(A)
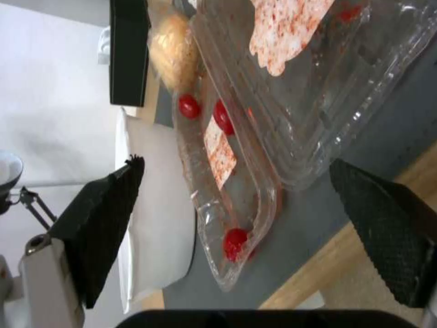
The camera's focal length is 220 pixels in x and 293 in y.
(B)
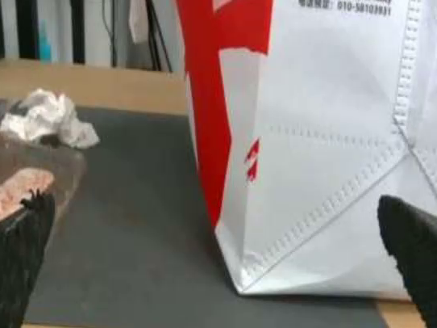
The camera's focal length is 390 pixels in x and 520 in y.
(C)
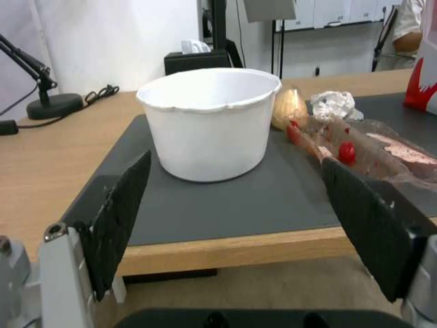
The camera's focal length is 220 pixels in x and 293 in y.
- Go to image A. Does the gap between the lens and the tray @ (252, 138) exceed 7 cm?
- yes
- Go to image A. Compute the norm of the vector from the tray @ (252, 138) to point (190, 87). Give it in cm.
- around 16 cm
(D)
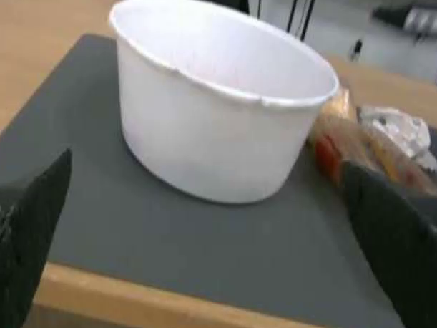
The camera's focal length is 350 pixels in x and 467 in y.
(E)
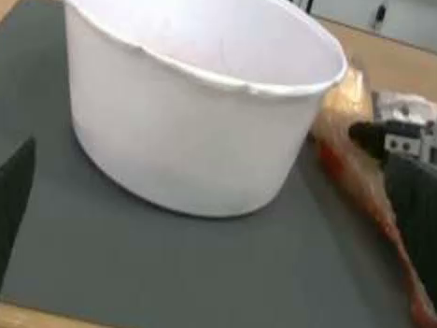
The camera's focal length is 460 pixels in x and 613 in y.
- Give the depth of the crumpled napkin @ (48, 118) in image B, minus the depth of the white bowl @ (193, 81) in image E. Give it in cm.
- 20 cm
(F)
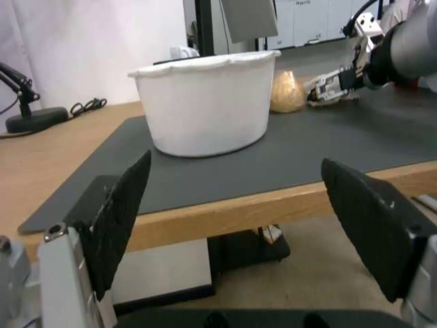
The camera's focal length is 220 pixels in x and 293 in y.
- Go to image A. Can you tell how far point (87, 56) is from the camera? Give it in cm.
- around 67 cm
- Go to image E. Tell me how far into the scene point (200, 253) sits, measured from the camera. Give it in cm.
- around 31 cm
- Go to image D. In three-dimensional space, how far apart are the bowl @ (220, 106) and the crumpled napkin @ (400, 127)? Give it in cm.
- around 33 cm
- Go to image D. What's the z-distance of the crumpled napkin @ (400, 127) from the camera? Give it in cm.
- around 50 cm
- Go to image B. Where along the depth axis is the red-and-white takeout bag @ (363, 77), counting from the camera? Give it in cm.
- around 27 cm
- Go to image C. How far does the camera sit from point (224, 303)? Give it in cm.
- around 107 cm
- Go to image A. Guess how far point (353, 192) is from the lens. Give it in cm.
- around 10 cm
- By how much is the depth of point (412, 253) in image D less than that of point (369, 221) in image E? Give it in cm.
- 30 cm
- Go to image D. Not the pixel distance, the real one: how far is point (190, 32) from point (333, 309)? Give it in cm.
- around 29 cm
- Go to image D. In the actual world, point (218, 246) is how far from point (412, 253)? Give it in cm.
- around 20 cm
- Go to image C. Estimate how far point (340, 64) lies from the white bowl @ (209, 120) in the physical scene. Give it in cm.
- around 339 cm
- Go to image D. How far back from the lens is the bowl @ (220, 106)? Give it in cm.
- around 27 cm
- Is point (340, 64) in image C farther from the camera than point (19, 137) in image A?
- yes
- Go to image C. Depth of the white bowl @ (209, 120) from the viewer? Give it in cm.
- around 27 cm
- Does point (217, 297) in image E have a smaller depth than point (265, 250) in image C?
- no
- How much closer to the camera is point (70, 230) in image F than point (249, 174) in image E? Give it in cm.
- 24 cm
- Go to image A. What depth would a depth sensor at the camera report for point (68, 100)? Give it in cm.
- around 72 cm
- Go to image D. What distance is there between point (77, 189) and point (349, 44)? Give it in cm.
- around 324 cm
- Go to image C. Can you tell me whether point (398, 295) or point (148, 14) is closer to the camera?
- point (398, 295)
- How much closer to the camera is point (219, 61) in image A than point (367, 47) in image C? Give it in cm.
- 275 cm
